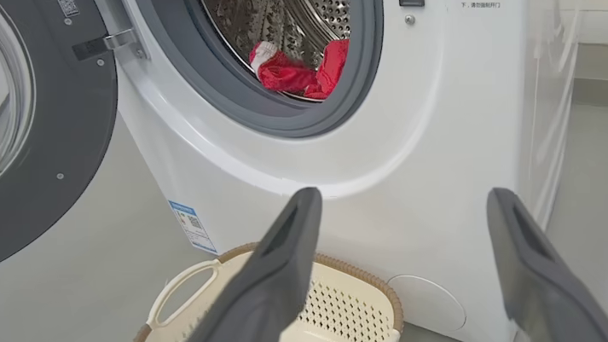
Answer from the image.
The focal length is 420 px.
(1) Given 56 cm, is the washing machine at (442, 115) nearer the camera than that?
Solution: yep
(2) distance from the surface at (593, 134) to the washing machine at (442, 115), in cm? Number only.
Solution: 77.2
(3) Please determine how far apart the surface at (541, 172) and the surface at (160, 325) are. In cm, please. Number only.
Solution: 51.8
